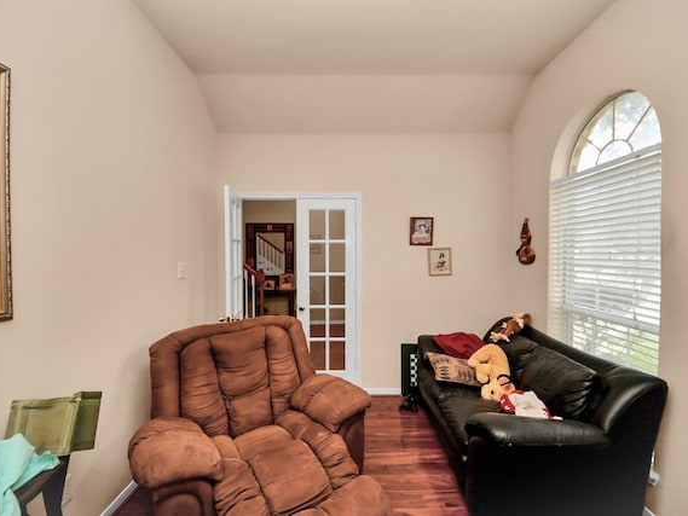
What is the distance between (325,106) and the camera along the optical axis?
9.71 feet

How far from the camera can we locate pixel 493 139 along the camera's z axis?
10.6ft

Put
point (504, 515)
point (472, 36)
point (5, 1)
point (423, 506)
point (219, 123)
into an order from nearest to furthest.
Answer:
point (5, 1)
point (504, 515)
point (423, 506)
point (472, 36)
point (219, 123)

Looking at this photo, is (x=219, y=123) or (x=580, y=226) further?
(x=219, y=123)

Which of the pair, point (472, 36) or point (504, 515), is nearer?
point (504, 515)

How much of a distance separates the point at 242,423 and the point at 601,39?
10.4 feet

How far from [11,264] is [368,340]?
8.69 ft

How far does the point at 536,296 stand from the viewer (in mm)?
2745

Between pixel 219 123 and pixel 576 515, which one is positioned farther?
pixel 219 123

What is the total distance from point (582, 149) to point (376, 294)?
6.77 feet

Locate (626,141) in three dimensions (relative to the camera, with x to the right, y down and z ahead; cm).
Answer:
(174, -71, 196)

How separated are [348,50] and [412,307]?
2.31 meters

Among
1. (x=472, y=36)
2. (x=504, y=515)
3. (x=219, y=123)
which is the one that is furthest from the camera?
(x=219, y=123)

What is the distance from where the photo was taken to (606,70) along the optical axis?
1.97m

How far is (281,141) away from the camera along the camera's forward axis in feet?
10.6

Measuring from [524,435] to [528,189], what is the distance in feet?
7.13

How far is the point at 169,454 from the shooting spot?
1.29m

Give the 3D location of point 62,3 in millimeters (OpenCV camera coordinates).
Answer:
(-1228, -1114, 1459)

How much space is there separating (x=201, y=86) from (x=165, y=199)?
3.92 feet

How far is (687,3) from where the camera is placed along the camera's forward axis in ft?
4.81

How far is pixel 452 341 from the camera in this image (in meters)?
2.73

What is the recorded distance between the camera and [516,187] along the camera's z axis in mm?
3085

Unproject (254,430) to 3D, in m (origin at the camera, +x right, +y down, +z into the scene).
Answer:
(-0.49, 0.96, 1.82)
